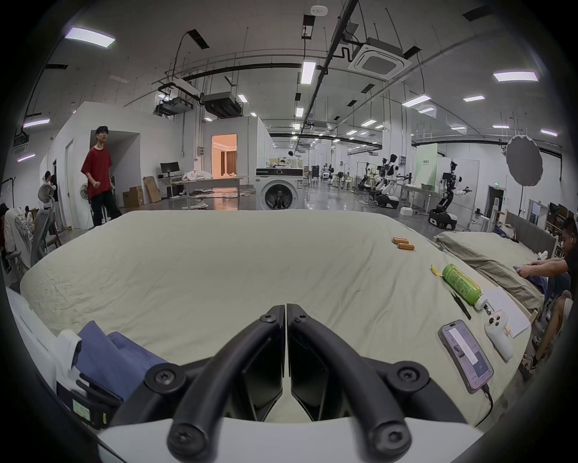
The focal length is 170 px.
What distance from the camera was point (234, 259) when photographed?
480mm

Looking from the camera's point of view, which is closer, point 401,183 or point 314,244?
point 314,244

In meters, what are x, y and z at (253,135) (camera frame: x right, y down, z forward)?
(-1.441, -3.824, 6.008)

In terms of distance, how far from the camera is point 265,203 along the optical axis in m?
2.103

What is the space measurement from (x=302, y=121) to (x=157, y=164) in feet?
21.693

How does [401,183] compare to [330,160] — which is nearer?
[401,183]

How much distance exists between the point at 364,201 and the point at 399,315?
208.69 inches

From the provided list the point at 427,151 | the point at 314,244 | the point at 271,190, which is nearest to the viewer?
the point at 314,244

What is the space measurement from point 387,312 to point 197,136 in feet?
24.507

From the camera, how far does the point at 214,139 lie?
20.612ft

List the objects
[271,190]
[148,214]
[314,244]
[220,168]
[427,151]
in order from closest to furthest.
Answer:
1. [314,244]
2. [148,214]
3. [271,190]
4. [427,151]
5. [220,168]

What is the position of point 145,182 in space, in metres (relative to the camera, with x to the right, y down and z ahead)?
(-4.469, -1.550, 3.953)

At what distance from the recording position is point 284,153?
7.474m

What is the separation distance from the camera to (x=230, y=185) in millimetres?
2061

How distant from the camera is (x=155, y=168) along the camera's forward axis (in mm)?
4400

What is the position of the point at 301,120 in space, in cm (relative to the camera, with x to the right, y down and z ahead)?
(57.6, -544.8, 719.7)

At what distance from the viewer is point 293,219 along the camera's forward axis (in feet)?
2.826

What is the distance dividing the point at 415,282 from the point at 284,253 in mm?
396

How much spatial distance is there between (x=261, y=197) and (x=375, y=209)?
3.269 m

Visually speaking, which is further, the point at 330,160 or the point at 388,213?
the point at 330,160

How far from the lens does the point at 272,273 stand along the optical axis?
42.1 cm

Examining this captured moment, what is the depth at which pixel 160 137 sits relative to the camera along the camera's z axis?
4247mm

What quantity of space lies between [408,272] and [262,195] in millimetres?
1876
